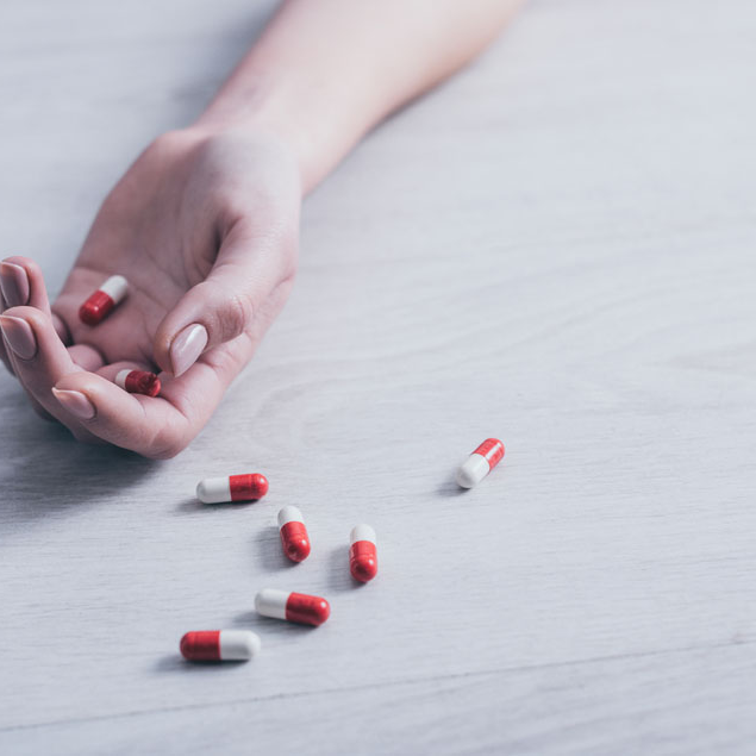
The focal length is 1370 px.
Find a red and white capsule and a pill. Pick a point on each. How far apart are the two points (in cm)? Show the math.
Red and white capsule: at (219, 645), depth: about 31.5 cm
Pill: at (292, 606), depth: about 32.4 cm
Gap across the image: about 1.8 cm
Depth gap = 32.4 - 31.5 = 0.9 cm
Distance = sqrt(gap across the image^2 + depth gap^2) = sqrt(1.8^2 + 0.9^2) = 2.0 cm
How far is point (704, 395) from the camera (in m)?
0.38
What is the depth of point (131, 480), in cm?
35.8
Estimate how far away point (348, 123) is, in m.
0.45
